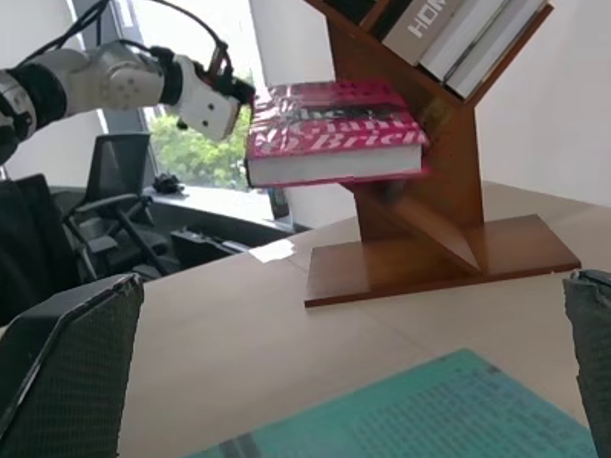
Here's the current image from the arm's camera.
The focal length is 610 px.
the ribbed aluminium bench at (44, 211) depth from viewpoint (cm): Ribbed aluminium bench not visible.
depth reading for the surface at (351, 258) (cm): 72.6
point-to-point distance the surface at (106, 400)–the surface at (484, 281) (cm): 56.3
